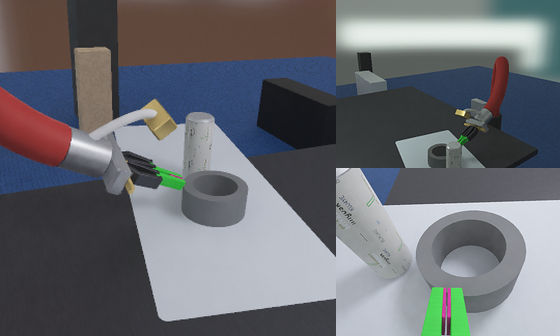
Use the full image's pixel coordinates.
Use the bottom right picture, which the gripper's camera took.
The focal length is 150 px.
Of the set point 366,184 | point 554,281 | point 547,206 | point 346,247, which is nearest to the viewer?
point 366,184

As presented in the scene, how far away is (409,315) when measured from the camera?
0.542ft

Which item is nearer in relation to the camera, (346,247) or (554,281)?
(554,281)

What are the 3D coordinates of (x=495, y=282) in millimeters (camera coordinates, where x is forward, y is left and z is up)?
(122, -40, -25)

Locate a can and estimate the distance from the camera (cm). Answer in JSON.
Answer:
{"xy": [368, 226], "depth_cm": 13.3}

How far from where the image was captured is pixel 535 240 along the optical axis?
0.651ft

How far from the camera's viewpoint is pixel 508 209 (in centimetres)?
24.5

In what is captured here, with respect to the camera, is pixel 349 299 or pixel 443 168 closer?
pixel 349 299

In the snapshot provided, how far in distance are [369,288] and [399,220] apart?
0.137 m

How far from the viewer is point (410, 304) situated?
17.4 cm

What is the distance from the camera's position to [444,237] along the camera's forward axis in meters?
0.183

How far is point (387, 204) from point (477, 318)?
29.1cm

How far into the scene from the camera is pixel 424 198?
0.312m

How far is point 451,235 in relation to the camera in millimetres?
189

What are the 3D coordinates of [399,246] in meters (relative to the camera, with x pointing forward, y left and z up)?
(0.176, 0.057, 0.007)

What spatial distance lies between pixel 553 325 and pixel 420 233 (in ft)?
0.674

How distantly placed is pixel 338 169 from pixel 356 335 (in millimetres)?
162

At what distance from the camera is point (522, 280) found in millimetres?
168
